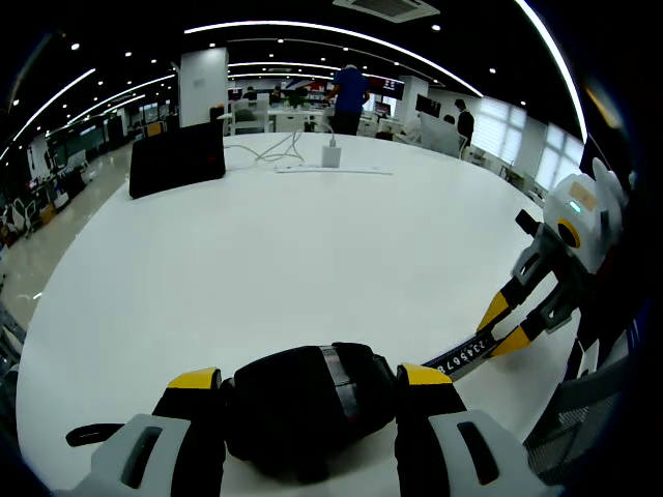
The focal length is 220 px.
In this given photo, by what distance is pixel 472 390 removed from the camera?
129mm

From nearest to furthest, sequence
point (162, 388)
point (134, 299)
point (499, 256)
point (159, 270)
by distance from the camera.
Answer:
point (162, 388), point (134, 299), point (159, 270), point (499, 256)

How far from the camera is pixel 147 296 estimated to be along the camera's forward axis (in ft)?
0.572

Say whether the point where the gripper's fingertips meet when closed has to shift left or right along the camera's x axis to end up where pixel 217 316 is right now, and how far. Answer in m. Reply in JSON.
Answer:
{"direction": "left", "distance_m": 0.092}

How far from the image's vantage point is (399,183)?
0.472m

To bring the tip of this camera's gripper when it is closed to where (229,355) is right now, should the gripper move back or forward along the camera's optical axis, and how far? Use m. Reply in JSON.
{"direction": "forward", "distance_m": 0.032}

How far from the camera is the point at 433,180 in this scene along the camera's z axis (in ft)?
1.802

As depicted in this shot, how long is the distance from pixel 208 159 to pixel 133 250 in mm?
270

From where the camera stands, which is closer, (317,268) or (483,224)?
(317,268)

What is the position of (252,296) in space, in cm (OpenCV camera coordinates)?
(-6.1, 3.4, 19.4)

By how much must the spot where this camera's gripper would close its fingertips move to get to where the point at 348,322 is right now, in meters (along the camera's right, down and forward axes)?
(0.022, -0.005, 0.067)

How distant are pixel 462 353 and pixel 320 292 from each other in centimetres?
14.4

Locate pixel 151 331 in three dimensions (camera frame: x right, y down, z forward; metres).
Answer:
(-0.148, 0.064, 0.147)

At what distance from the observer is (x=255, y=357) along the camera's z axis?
5.90 inches

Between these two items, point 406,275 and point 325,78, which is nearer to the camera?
point 406,275

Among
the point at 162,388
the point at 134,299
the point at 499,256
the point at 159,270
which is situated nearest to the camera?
the point at 162,388

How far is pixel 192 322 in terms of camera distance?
0.538 feet

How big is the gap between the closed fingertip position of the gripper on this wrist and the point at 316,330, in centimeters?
5.8

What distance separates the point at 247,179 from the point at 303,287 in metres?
0.302

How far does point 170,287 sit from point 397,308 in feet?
0.747

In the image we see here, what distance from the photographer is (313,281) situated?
216mm

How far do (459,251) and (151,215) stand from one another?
19.56 inches

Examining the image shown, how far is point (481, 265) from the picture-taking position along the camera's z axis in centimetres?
26.3

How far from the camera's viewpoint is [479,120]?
3623 mm

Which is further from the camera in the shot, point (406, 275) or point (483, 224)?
point (483, 224)

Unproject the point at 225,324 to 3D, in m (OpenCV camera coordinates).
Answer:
(-0.078, 0.054, 0.168)

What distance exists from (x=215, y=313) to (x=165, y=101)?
6.399 metres
